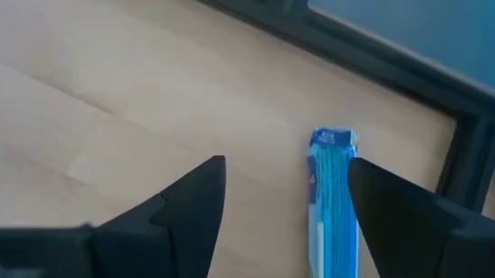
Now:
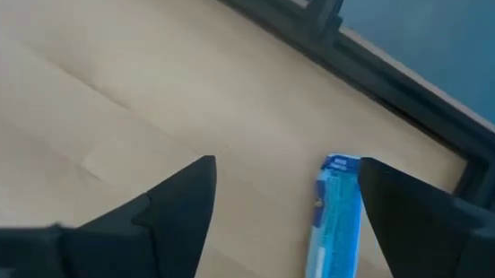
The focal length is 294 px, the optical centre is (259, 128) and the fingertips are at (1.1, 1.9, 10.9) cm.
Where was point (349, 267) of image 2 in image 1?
[351, 240]
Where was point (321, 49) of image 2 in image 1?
[293, 28]
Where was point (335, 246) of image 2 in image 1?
[334, 221]
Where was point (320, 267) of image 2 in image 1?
[321, 245]
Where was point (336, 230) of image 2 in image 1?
[332, 204]
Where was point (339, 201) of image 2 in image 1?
[331, 174]
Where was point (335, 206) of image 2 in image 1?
[328, 179]
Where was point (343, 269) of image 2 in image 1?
[344, 244]
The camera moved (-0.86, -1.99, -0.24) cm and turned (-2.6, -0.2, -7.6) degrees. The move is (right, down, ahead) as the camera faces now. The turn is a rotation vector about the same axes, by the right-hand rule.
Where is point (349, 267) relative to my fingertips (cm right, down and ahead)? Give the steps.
Match in image 1: (351, 240)
Lens distortion: small
Corrected for the turn = (351, 240) rotated by (2.6, 0.2, 7.6) degrees = (336, 236)
Disparity in y = 236 - 267 = -31 px
Pixels from centre = 236 - 128 = 108 px
Depth = (focal length * move down - pixels from centre * move ahead) / disparity = (294 * (-1.99) - 108 * (-0.24)) / (-31) = (-585.06 - (-25.92)) / (-31) = -559.14 / (-31) = 18.0 cm
Right of the camera = (x - centre x) * depth / focal length = (349 - 259) * 18.0 / 294 = 5.5 cm
Down from the camera = (y - centre y) * depth / focal length = (267 - 128) * 18.0 / 294 = 8.5 cm
From the fingertips = (right, down, depth) - fingertips = (5.5, 8.5, 18.0) - (1.1, 1.9, 10.9) = (4.4, 6.6, 7.1) cm
Between the fingers? no
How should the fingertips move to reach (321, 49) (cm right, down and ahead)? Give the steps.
Match in image 1: (293, 28)
Lens distortion: small
Corrected for the turn = (293, 28) rotated by (2.6, 0.2, 7.6) degrees = (309, 18)
Disparity in y = 18 - 49 = -31 px
Pixels from centre = 18 - 128 = -110 px
Depth = (focal length * move down - pixels from centre * move ahead) / disparity = (294 * (-1.99) - (-110) * (-0.24)) / (-31) = (-585.06 - 26.4) / (-31) = -611.46 / (-31) = 19.7 cm
Right of the camera = (x - centre x) * depth / focal length = (321 - 259) * 19.7 / 294 = 4.2 cm
Down from the camera = (y - centre y) * depth / focal length = (49 - 128) * 19.7 / 294 = -5.3 cm
From the fingertips = (right, down, depth) - fingertips = (4.2, -5.3, 19.7) - (1.1, 1.9, 10.9) = (3.1, -7.2, 8.8) cm
Between the fingers? no
